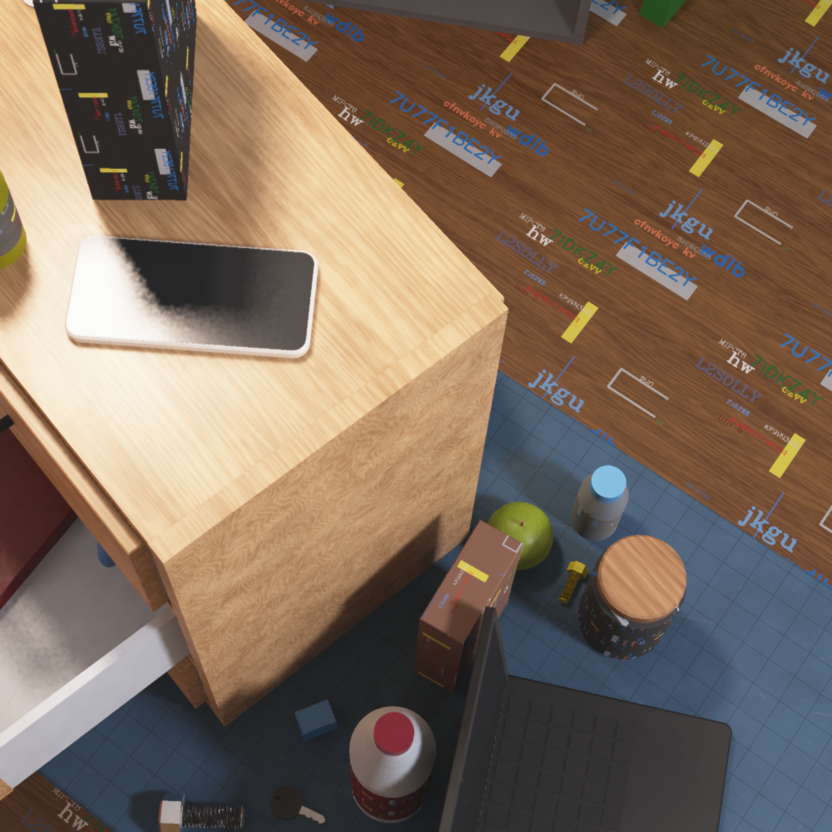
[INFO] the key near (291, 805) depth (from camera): 1.33 meters
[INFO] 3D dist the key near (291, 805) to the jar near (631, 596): 0.34 meters
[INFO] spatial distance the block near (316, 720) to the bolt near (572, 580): 0.26 meters
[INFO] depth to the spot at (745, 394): 2.43 meters
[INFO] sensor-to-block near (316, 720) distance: 1.34 meters
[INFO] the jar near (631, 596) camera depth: 1.29 meters
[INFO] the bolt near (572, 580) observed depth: 1.41 meters
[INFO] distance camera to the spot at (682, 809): 1.33 meters
